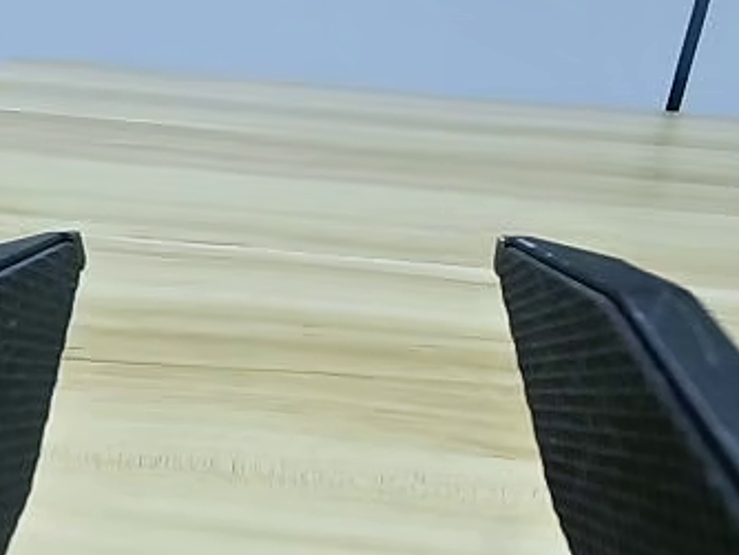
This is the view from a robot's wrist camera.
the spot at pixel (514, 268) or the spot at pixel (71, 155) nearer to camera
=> The spot at pixel (514, 268), by the look of it.
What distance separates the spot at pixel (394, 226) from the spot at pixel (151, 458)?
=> 22.6 centimeters or so.
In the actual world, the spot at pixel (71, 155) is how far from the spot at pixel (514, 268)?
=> The distance is about 43.4 centimeters.
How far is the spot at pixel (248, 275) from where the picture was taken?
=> The camera is 31.8 centimeters from the spot at pixel (248, 275).
